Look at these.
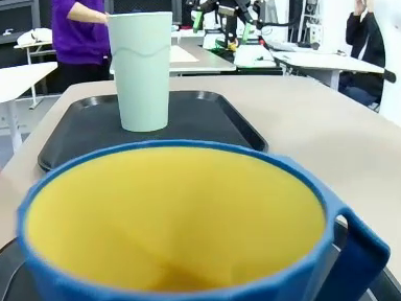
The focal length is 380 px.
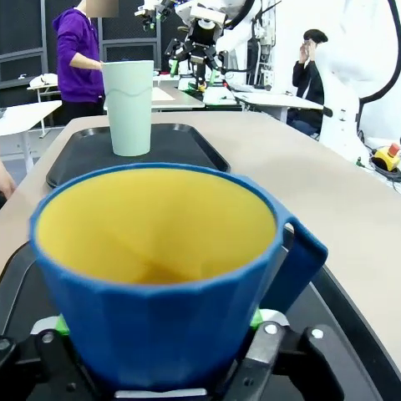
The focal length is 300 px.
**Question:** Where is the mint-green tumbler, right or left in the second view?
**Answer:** left

